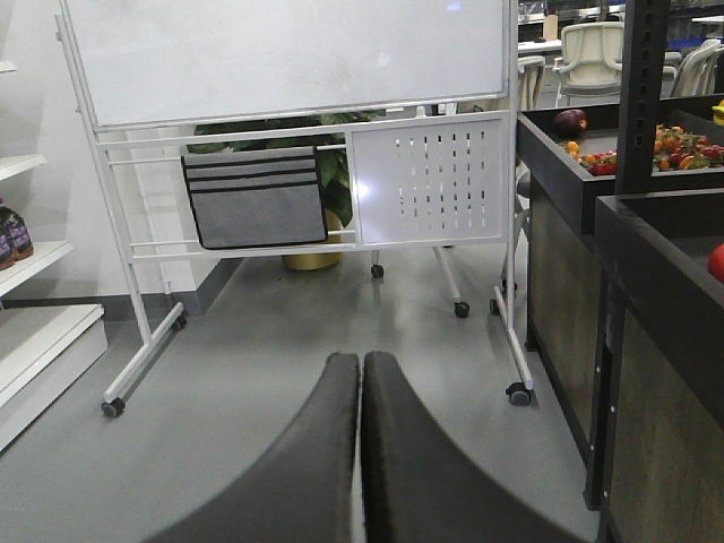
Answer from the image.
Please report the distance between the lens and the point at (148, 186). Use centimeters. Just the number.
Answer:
206.5
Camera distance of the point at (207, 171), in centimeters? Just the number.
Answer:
164.1
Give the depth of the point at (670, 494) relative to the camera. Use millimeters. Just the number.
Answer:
792
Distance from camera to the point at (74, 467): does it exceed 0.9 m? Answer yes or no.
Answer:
Yes.
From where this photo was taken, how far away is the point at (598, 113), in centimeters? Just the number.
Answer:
158.0
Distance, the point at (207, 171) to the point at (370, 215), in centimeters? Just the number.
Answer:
49.5
